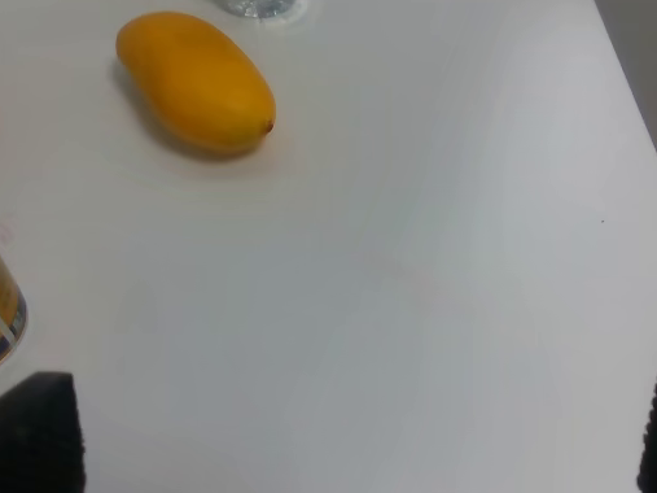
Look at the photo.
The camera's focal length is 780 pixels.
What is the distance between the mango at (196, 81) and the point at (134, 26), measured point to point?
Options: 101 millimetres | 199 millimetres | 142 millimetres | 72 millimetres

72 millimetres

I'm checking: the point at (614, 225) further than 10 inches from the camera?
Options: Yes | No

Yes

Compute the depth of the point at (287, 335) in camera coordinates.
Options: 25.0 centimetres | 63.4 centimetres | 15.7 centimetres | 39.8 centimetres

39.8 centimetres

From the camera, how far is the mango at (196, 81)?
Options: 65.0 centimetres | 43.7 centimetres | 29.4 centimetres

43.7 centimetres

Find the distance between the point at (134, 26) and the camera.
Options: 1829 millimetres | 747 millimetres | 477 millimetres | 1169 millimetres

477 millimetres

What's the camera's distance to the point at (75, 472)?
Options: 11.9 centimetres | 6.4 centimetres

11.9 centimetres

